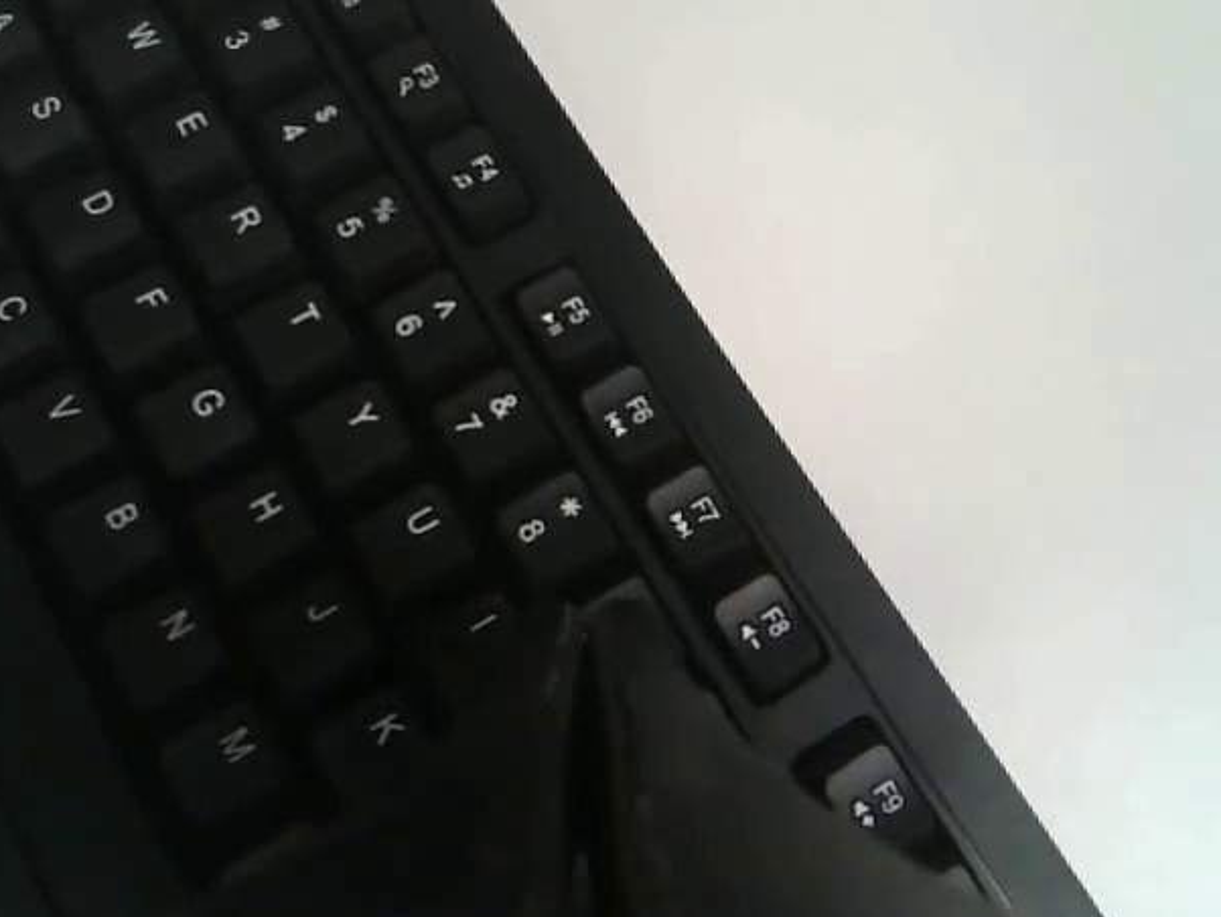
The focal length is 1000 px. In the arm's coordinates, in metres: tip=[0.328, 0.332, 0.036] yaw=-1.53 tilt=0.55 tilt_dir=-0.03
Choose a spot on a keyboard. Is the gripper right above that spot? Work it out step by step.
Keyboard: pixel (321, 374)
Spot straight below the gripper: (569, 709)
Error right in the picture ≈ -0.039 m
Error up in the picture ≈ 0.050 m
Picture right, in the arm's axes = (cos(yaw), sin(yaw)) = (cos(-1.53), sin(-1.53)) = (0.041, -0.999)
Picture up, in the arm's axes = (-sin(yaw), cos(yaw)) = (0.999, 0.041)
Move = error right × picture right + error up × picture up = -0.039 × (0.041, -0.999) + 0.050 × (0.999, 0.041) = (0.048, 0.041) m
Goal = tip + move = (0.328, 0.332) + (0.048, 0.041) = (0.376, 0.373) m
Distance to move = √(0.048² + 0.041²) = 0.063 m
Lined up (within 0.02 m)? 0.063 ≥ 0.02, so no
